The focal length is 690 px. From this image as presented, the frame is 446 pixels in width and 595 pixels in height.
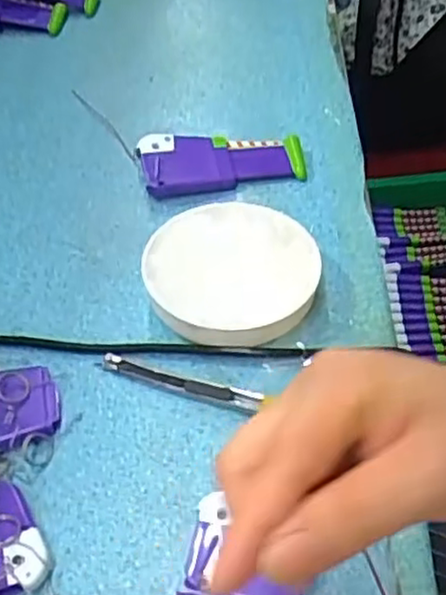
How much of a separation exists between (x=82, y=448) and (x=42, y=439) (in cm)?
2.3

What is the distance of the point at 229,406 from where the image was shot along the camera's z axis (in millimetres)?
386

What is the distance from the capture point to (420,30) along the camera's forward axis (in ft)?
2.63

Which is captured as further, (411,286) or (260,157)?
(411,286)

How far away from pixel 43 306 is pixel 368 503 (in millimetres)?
295

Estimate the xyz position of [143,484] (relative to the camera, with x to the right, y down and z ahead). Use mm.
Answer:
(-43, 101, 365)

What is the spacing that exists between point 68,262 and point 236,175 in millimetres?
137

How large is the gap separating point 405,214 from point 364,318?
46.1 centimetres

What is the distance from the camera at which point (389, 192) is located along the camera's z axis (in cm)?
85.2

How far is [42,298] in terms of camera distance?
452mm

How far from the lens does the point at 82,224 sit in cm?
48.9

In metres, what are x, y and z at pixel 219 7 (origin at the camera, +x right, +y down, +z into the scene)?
(-0.004, -0.271, 0.677)

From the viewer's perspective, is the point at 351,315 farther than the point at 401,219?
No

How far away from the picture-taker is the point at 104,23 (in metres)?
0.66

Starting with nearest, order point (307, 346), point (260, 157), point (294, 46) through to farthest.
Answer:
point (307, 346), point (260, 157), point (294, 46)

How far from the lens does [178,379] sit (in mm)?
397

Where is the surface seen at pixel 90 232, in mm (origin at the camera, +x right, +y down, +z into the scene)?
(-92, -44, 484)

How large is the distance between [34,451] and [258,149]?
0.28 meters

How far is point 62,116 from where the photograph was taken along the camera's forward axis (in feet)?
1.87

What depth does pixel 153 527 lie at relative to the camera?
0.35 metres

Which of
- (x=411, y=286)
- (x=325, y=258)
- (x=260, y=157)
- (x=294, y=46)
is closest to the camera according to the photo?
(x=325, y=258)

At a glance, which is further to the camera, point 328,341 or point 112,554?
point 328,341

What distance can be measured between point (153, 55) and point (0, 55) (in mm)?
139
